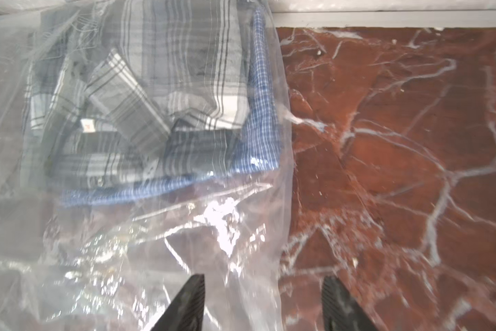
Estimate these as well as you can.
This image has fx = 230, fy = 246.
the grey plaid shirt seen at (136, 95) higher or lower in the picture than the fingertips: higher
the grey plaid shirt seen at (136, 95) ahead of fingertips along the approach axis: 20.0 cm
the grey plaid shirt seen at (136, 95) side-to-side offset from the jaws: left 14.7 cm
